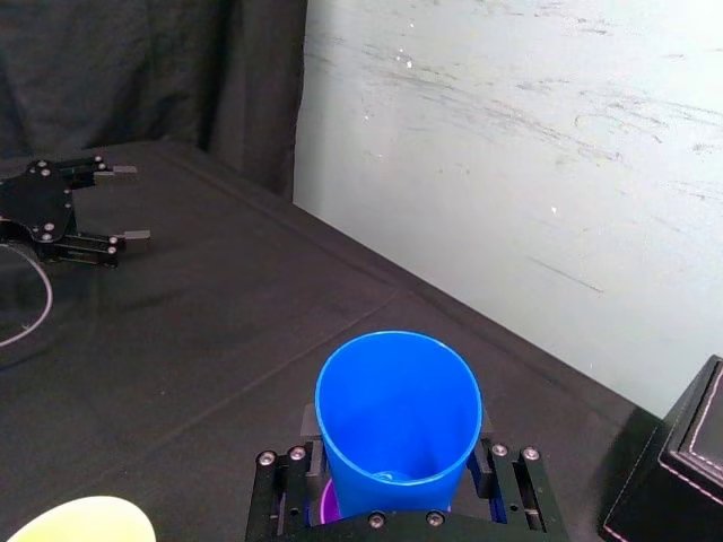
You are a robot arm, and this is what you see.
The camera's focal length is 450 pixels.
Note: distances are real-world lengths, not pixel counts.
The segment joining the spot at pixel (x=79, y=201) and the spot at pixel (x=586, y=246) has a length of 0.698 meters.
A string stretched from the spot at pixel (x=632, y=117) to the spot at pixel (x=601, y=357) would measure 0.345 meters.
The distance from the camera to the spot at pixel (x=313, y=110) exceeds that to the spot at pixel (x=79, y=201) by 0.362 meters.
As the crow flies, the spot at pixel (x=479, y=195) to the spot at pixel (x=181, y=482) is 0.600 meters.
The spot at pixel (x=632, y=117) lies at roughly 0.547 meters from the camera.
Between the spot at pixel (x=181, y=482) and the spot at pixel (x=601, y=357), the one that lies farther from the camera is the spot at pixel (x=601, y=357).
